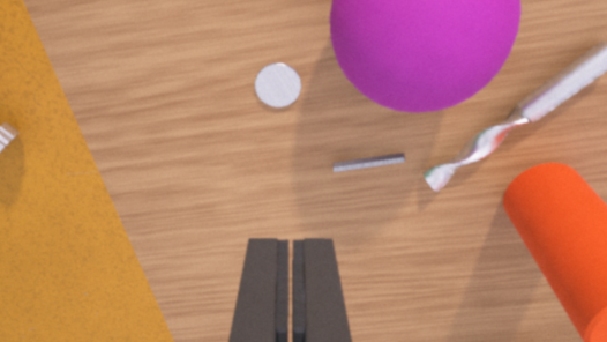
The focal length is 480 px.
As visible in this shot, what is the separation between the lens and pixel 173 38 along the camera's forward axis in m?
0.182

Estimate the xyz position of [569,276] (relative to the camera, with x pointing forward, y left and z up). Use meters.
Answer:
(0.170, -0.093, -0.037)

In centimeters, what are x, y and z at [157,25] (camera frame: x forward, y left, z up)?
(17.9, 5.5, 5.4)

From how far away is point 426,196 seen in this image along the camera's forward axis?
223mm

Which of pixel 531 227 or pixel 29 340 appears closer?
pixel 531 227

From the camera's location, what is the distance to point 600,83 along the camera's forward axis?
0.637 feet

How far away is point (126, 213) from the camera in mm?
226

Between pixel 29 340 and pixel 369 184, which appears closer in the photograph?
pixel 369 184

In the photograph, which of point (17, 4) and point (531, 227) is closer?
point (17, 4)

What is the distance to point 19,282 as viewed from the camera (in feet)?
0.821

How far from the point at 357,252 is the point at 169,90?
0.119 m

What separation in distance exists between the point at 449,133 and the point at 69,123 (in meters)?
0.161

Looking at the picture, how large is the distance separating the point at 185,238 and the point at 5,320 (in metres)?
0.125

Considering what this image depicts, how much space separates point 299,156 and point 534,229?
0.100 m

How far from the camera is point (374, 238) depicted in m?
0.236

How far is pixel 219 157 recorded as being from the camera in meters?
0.210

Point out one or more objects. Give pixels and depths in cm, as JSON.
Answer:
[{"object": "cylinder", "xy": [589, 261], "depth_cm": 16.7}, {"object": "coin", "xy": [278, 84], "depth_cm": 19.0}, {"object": "ball", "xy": [424, 31], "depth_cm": 12.6}]

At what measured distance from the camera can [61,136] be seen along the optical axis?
8.04 inches
